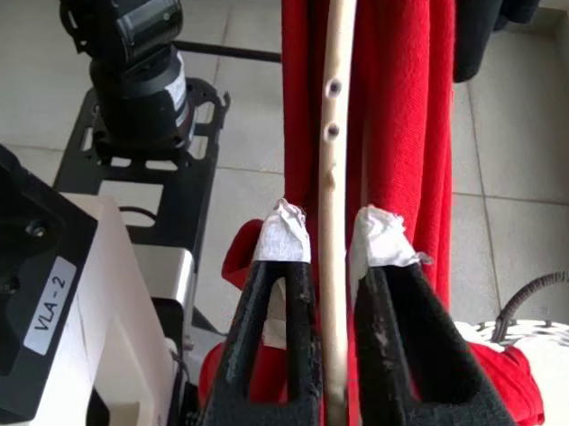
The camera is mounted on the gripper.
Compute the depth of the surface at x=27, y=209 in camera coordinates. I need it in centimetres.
approximately 24.0cm

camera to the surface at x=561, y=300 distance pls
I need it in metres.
approximately 1.085m

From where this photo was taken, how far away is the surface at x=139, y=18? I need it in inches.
approximately 19.0in

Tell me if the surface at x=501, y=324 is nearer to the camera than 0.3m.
no

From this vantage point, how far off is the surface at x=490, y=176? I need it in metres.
approximately 1.267m

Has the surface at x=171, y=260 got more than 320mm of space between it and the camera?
yes

